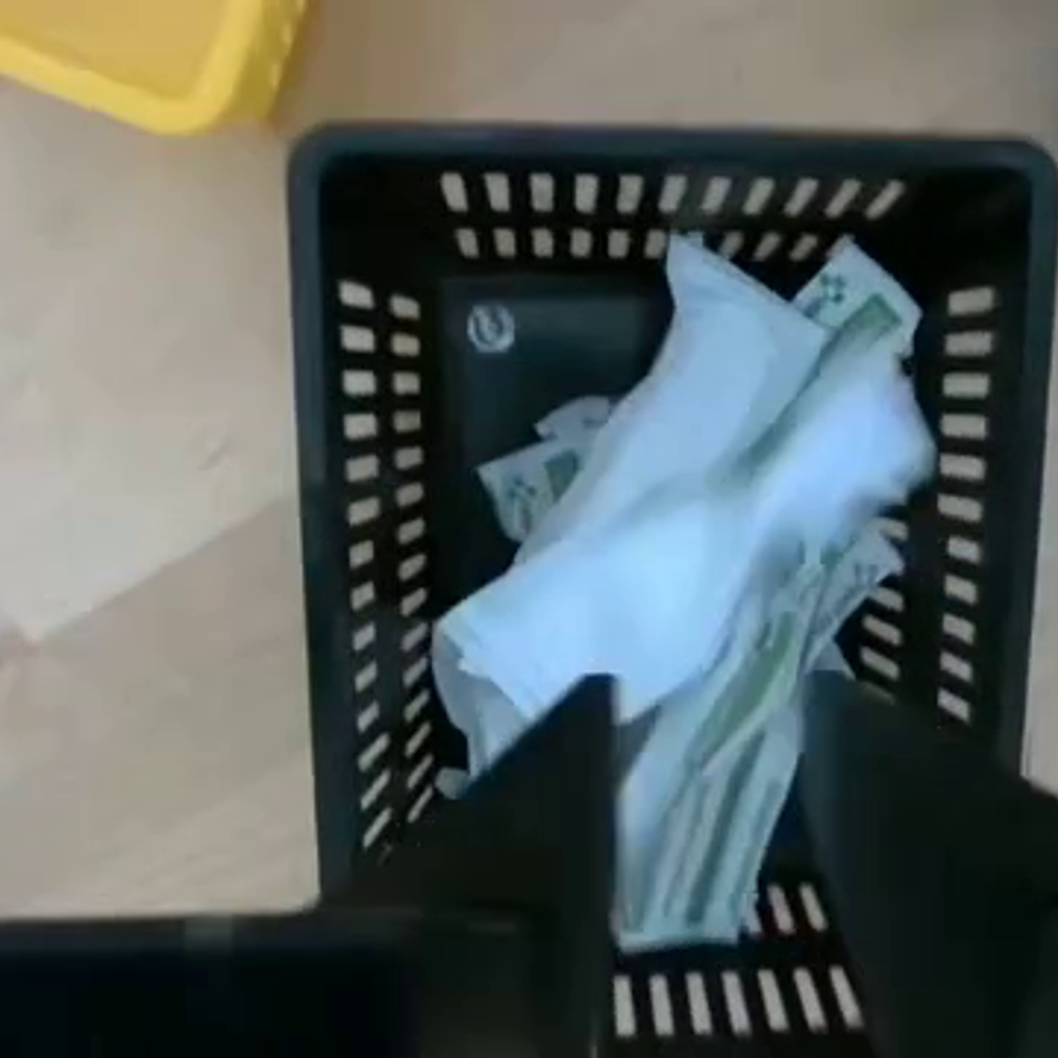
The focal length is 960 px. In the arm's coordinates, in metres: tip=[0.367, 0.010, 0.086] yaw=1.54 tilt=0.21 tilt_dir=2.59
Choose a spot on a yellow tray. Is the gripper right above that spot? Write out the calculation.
Yellow tray: at (174, 63)
Going straight down, the gripper lands at: (640, 594)
Offset right in the picture ≈ -0.068 m
Offset up in the picture ≈ 0.081 m
Picture right, in the arm's axes = (cos(yaw), sin(yaw)) = (cos(1.54), sin(1.54)) = (0.031, 1.000)
Picture up, in the arm's axes = (-sin(yaw), cos(yaw)) = (-1.000, 0.031)
Move = offset right × picture right + offset up × picture up = -0.068 × (0.031, 1.000) + 0.081 × (-1.000, 0.031) = (-0.083, -0.065) m
New position = tip + move = (0.367, 0.010) + (-0.083, -0.065) = (0.284, -0.055) m
Length of the move = √((-0.083)² + (-0.065)²) = 0.105 m
Lined up (within 0.02 m)? 0.105 ≥ 0.02, so no
